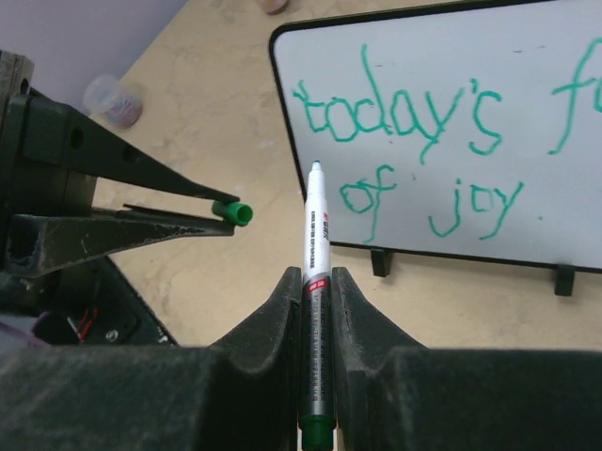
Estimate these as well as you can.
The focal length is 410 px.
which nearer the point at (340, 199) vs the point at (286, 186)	the point at (340, 199)
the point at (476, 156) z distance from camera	30.1 cm
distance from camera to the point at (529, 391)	3.2 cm
